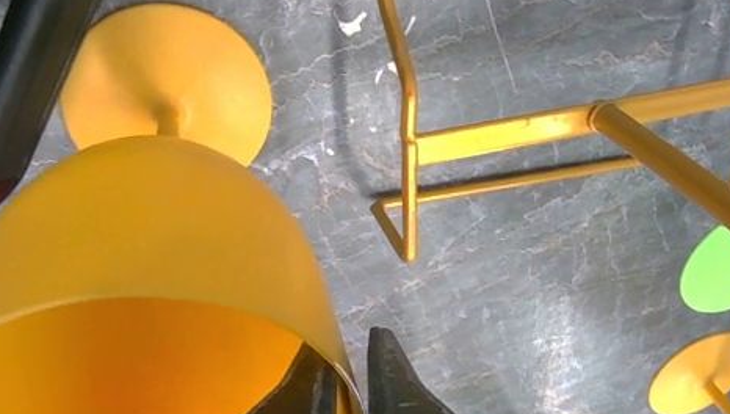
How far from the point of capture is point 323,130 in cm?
27.6

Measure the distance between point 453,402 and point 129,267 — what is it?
0.315m

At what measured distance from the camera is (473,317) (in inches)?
13.96

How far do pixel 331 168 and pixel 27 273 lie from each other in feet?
0.616

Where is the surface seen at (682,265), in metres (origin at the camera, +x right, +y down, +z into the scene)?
(0.178, 0.033, 0.376)

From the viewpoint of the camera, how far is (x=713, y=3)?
0.958 feet

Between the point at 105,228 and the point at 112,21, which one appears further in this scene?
the point at 112,21

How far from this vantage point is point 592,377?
0.410 meters

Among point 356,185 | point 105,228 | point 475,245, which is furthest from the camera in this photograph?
point 475,245

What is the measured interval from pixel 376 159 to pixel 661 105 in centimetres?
11.3

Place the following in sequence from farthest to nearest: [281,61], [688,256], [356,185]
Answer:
[688,256]
[356,185]
[281,61]

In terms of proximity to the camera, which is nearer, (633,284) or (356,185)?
(356,185)

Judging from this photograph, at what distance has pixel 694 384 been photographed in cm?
43.9

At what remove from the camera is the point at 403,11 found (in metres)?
0.260

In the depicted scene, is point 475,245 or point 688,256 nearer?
point 475,245

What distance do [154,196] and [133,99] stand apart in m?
0.138

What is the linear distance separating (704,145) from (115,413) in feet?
0.976

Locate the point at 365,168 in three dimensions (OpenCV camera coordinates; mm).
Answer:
(0, -16, 291)

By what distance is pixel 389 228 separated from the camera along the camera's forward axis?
0.991 feet

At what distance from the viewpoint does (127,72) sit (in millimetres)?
242

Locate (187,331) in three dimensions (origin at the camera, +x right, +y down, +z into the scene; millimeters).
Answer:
(-45, 32, 171)

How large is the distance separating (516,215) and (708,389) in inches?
8.60

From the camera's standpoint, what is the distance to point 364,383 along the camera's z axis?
10.6 cm
